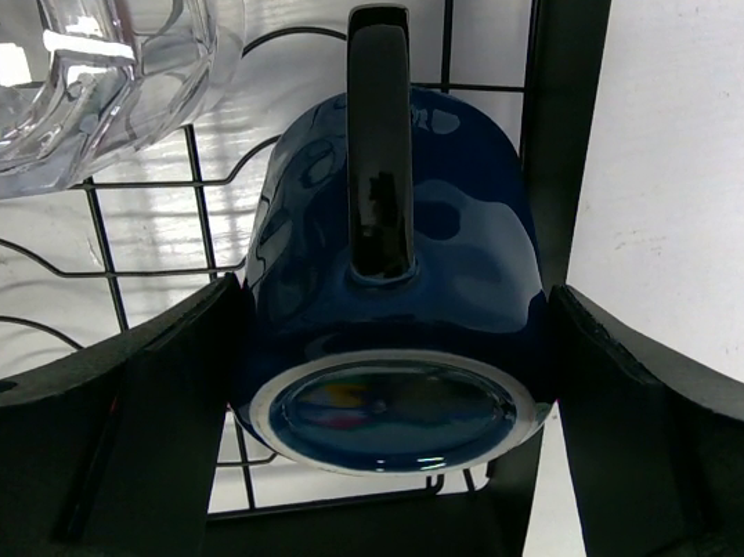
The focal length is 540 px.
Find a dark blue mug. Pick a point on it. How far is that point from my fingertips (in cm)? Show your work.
Where the fingertips would meet: pixel (400, 293), depth ≈ 14.9 cm
Dark blue mug: pixel (394, 357), depth ≈ 10.5 cm
Ahead = object depth − fingertip depth = 10.5 − 14.9 = -4.4 cm
Right of the fingertips ≈ 0.1 cm
Down from the fingertips ≈ 0.7 cm
Distance = √(ahead² + right² + down²) = √((-4.4)² + 0.1² + 0.7²) = 4.5 cm
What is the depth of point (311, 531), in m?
0.259
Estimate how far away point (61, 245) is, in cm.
21.7
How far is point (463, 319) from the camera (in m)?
0.105
